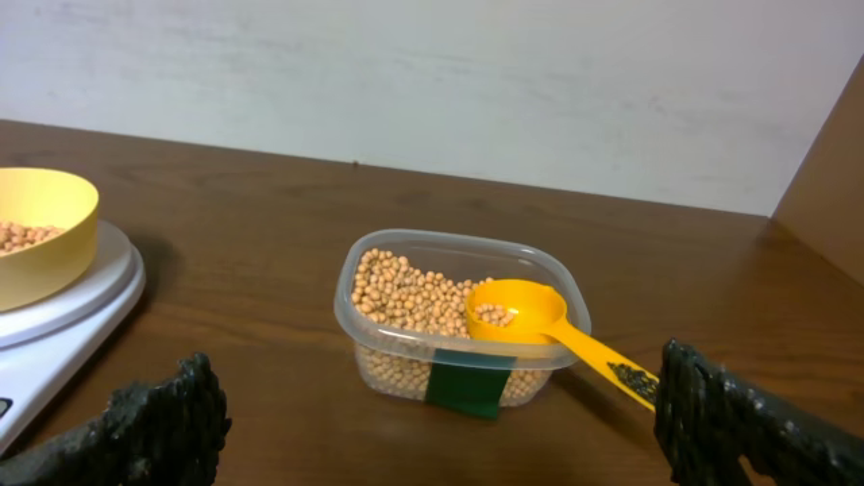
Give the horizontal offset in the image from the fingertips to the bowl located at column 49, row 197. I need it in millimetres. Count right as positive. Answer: -269
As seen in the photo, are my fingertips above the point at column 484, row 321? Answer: no
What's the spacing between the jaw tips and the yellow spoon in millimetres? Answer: 187
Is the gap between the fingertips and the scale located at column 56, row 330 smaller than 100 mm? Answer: no
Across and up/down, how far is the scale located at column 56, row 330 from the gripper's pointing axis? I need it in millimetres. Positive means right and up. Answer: (-229, -89)
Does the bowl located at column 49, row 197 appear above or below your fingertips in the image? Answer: above
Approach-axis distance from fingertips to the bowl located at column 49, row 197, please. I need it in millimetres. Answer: 217
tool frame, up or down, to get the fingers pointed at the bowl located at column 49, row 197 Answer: down
